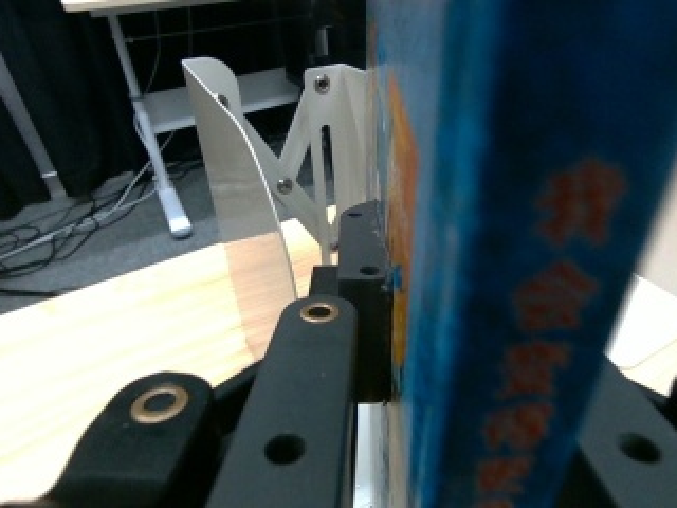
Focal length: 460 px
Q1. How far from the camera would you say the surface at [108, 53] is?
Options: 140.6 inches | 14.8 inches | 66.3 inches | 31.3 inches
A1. 66.3 inches

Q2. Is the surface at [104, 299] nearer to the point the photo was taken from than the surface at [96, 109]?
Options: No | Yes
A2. Yes

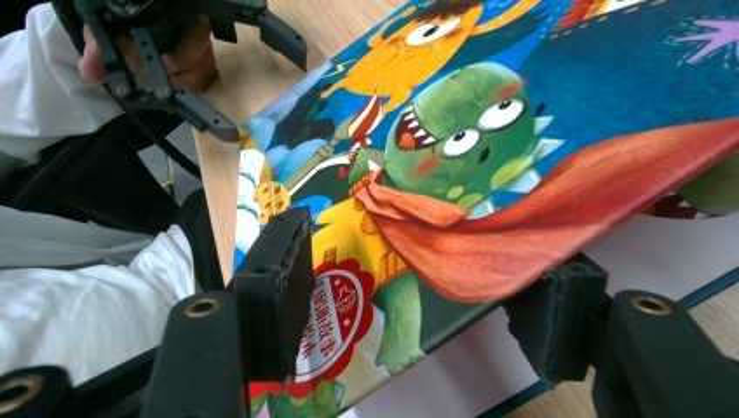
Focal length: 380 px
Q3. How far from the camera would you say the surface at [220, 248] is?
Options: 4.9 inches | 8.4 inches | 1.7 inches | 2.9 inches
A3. 8.4 inches

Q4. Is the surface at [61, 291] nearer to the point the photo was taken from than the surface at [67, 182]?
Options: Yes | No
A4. Yes

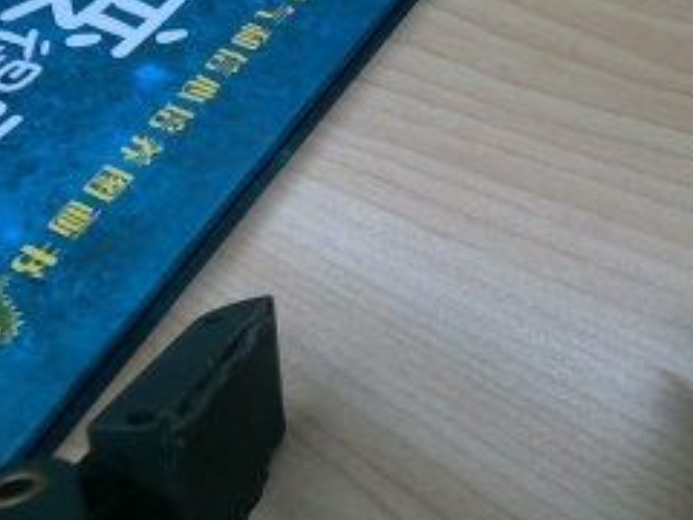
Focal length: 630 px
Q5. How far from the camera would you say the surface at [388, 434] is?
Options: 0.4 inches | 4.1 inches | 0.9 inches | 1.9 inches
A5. 4.1 inches

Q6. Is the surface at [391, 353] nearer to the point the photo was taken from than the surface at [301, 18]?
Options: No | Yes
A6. Yes

